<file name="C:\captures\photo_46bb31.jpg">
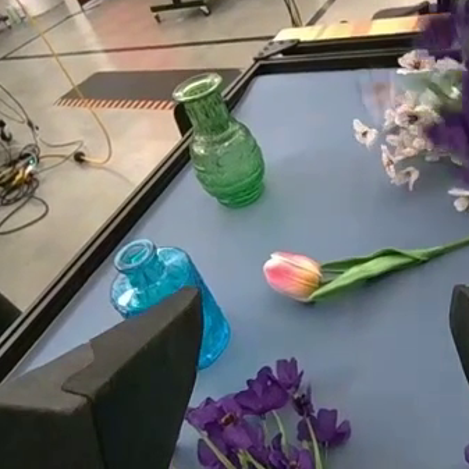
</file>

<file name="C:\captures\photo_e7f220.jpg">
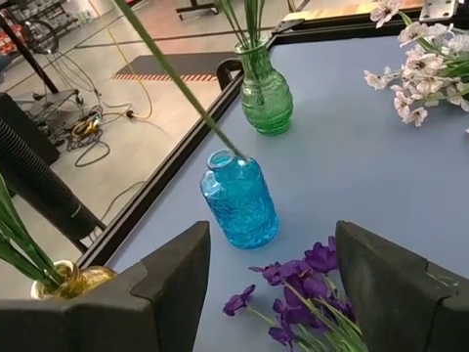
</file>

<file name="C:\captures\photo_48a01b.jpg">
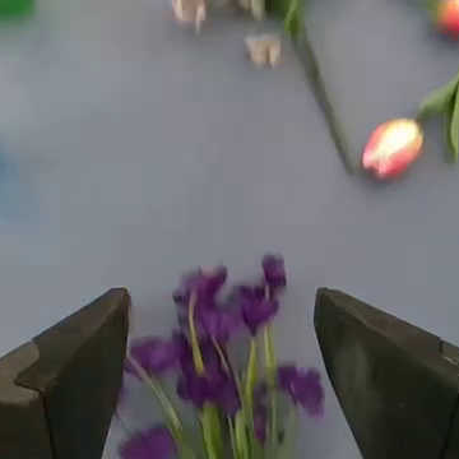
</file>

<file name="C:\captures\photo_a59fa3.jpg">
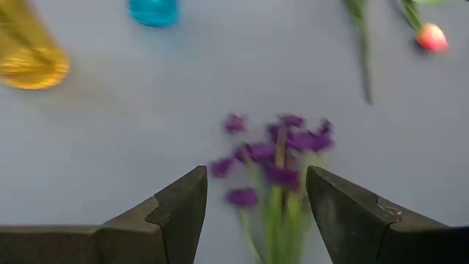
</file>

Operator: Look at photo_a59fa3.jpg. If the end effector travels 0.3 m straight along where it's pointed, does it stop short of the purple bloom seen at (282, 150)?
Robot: no
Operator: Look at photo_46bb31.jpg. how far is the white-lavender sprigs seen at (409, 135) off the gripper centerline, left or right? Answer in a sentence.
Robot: The horizontal offset in the image from the tool tip to the white-lavender sprigs seen at (409, 135) is 0.106 m to the right.
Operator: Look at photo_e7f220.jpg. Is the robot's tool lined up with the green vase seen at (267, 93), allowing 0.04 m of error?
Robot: yes
